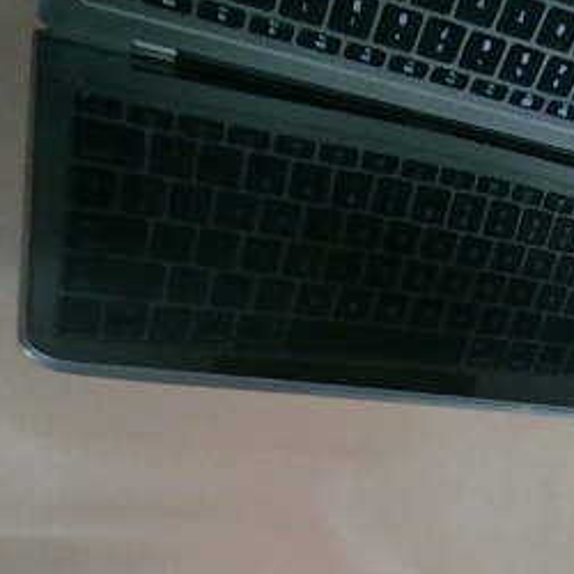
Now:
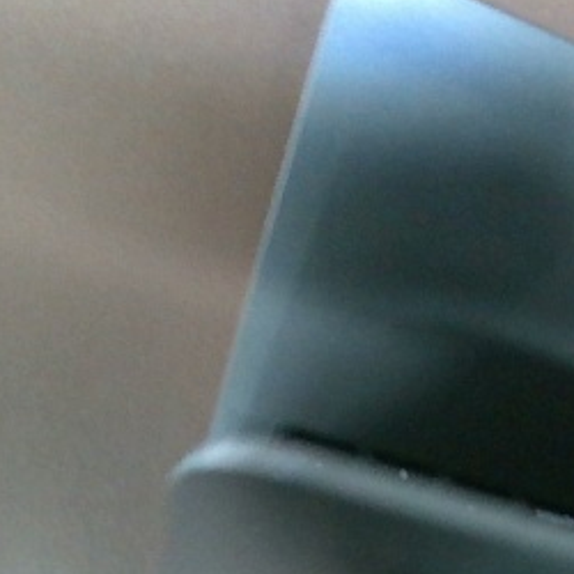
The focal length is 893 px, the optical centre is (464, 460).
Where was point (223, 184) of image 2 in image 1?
out of view
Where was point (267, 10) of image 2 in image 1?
out of view
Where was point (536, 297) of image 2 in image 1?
out of view
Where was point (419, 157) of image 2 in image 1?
out of view
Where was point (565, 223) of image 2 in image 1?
out of view
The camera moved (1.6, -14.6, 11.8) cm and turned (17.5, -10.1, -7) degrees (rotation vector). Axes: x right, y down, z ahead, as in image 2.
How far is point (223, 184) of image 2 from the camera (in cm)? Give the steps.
Match in image 1: out of view, so can't triangulate
Estimated depth ≈ 17.2 cm
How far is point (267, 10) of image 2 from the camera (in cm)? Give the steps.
Match in image 1: out of view, so can't triangulate
Estimated depth ≈ 15.6 cm
